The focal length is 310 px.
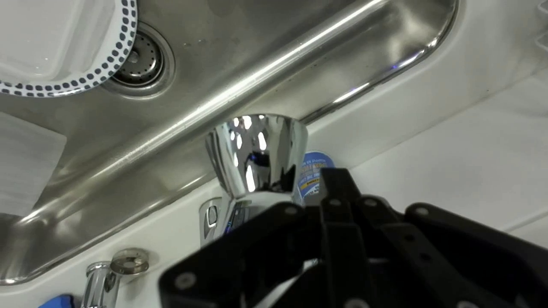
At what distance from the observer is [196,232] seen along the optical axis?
1.528 ft

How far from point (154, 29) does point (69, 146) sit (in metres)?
0.23

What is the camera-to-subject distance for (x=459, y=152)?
392 mm

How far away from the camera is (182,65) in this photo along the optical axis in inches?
17.27

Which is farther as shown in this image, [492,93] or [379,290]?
[492,93]

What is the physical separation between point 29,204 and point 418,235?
529 mm

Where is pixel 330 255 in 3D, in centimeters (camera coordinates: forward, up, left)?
(8.9, -2.9, -1.5)

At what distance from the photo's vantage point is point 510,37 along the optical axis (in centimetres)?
35.5

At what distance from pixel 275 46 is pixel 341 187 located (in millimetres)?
337

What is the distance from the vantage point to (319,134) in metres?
0.38

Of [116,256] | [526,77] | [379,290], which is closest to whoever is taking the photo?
[379,290]

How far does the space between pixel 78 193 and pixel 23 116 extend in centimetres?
14.3

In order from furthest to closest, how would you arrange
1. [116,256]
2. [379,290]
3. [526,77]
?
[116,256], [526,77], [379,290]

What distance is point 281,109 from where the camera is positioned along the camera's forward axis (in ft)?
1.49

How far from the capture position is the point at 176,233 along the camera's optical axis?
457 millimetres

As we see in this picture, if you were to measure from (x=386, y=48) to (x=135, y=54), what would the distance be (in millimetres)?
335

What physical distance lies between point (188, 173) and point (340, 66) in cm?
26.0

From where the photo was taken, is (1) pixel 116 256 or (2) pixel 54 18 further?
(1) pixel 116 256

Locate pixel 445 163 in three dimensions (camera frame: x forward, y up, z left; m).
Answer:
(0.391, -0.010, -0.210)

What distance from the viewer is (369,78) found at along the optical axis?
0.41 metres

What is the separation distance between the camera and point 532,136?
1.217ft

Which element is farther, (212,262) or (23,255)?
(23,255)

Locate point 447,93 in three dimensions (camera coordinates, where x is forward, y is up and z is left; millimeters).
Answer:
(389, 76, -212)
